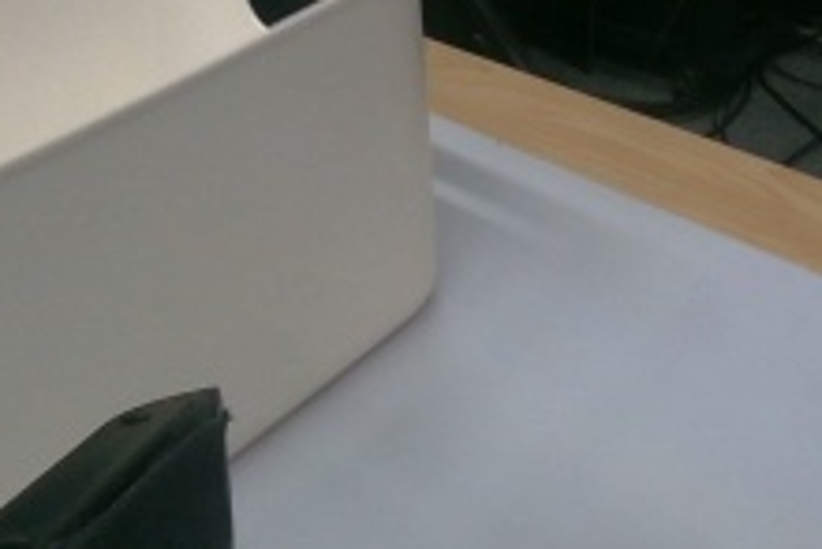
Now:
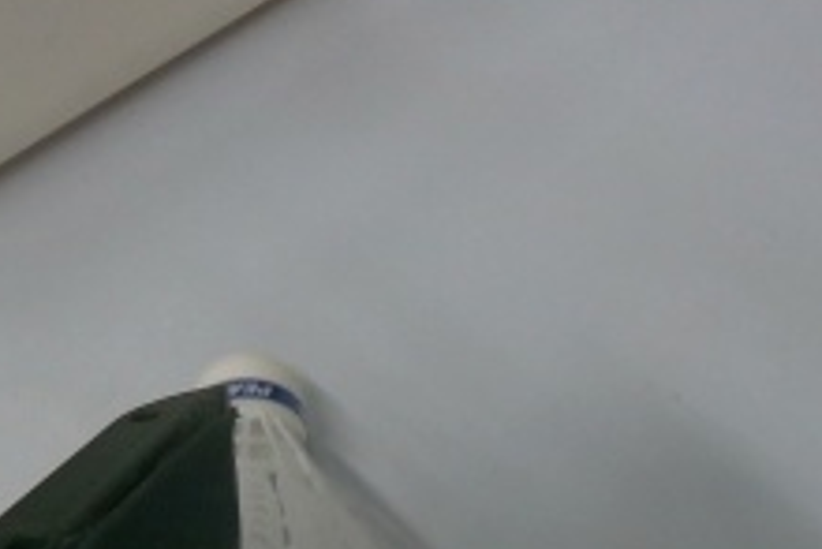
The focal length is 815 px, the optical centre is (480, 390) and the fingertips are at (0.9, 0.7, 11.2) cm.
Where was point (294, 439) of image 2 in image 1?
out of view
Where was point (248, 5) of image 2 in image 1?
[349, 364]
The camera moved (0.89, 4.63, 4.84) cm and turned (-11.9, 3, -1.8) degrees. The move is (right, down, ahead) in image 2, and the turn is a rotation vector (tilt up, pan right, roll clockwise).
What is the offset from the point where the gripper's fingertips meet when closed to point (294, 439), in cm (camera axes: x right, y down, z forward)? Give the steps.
Same point in image 1: out of view, so can't triangulate
Depth ≈ 17.3 cm
Right of the camera = (x - centre x) × depth / focal length = (294 - 480) × 17.3 / 815 = -3.9 cm
Down from the camera = (y - centre y) × depth / focal length = (439 - 390) × 17.3 / 815 = 1.0 cm
Offset = (right, down, depth) - fingertips = (-3.9, 1.0, 17.3) - (0.9, 0.7, 11.2) = (-4.8, 0.3, 6.1) cm
Between the fingers? no
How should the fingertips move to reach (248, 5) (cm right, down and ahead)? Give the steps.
Same point in image 1: (349, 364)
Lens distortion: small
Corrected for the turn = (349, 364) rotated by (11.9, -3, 1.8) degrees = (304, 185)
Parallax in y = 185 - 5 = 180 px
Pixels from centre = 185 - 390 = -205 px
Depth = (focal length × move down - pixels from centre × move ahead) / parallax = (815 × 4.63 - (-205) × 4.84) / 180 = (3773.45 - (-992.2)) / 180 = 4765.65 / 180 = 26.5 cm
Right of the camera ≈ -7.6 cm
Down from the camera ≈ -12.6 cm
Offset = (right, down, depth) - fingertips = (-7.6, -12.6, 26.5) - (0.9, 0.7, 11.2) = (-8.5, -13.3, 15.3) cm
Between the fingers? no
